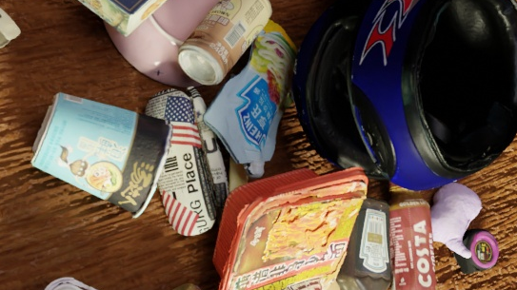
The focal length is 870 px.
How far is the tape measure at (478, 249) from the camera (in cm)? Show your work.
Endpoints: (453, 253), (499, 253)
Actual size ≈ 6.0 cm
Size in the image = 499 - 453 = 46 px
Distance from the camera = focal length × actual size / size in the image = 870 × 6.0 / 46 = 113.5 cm
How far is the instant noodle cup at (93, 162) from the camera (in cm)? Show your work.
Endpoints: (38, 133), (160, 172)
Actual size ≈ 13.0 cm
Size in the image = √((160 - 38)² + (172 - 133)²) = 128 px
Distance from the camera = focal length × actual size / size in the image = 870 × 13.0 / 128 = 88.4 cm
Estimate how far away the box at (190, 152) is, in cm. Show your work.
Endpoints: (176, 89), (200, 234)
Actual size ≈ 16.2 cm
Size in the image = √((200 - 176)² + (234 - 89)²) = 147 px
Distance from the camera = focal length × actual size / size in the image = 870 × 16.2 / 147 = 95.9 cm
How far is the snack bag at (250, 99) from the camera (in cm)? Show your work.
Endpoints: (294, 45), (224, 147)
Actual size ≈ 14.2 cm
Size in the image = √((294 - 224)² + (147 - 45)²) = 124 px
Distance from the camera = focal length × actual size / size in the image = 870 × 14.2 / 124 = 99.6 cm
